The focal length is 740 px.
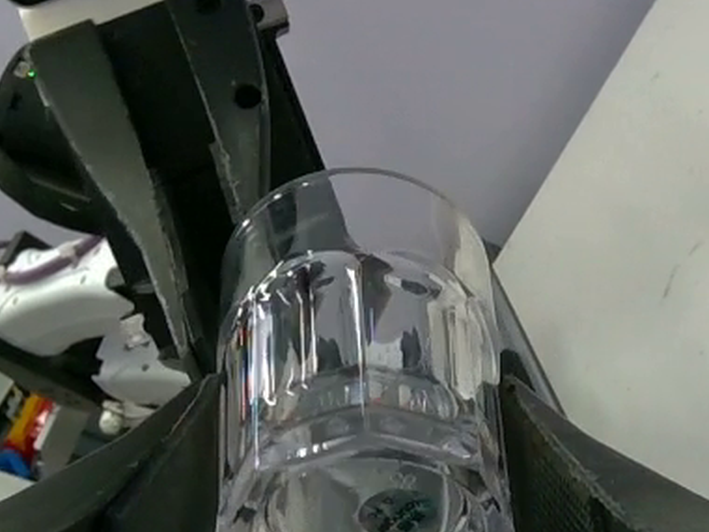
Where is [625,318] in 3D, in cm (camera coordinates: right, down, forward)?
(18.8, 3.6, 50.5)

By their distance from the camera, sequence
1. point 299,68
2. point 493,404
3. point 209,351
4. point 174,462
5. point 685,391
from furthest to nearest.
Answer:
1. point 299,68
2. point 685,391
3. point 209,351
4. point 493,404
5. point 174,462

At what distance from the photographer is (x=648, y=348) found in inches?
18.40

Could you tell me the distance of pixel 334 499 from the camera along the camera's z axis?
0.118 metres

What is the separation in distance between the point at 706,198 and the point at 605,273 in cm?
9.9

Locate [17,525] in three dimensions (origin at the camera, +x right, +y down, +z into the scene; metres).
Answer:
(-0.036, 0.028, 0.077)

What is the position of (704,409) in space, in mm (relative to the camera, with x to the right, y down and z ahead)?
(195, 80, 402)

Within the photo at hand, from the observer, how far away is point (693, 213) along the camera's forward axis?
481 millimetres

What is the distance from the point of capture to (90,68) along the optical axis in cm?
21.1

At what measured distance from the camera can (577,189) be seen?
64.8cm

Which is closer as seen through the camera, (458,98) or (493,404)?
(493,404)

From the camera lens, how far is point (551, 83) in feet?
2.360

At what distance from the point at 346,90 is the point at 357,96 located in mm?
12

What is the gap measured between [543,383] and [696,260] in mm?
159

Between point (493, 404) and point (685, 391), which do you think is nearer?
point (493, 404)

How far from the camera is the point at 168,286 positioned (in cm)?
20.8

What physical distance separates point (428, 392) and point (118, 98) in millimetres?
140

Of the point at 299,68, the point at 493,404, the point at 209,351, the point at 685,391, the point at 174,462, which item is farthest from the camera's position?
the point at 299,68

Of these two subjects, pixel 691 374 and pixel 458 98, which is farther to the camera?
pixel 458 98

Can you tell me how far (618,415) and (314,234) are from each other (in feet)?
1.262

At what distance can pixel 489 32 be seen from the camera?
69.6 cm

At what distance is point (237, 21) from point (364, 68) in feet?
1.666

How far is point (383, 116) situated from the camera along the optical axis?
72.6 cm
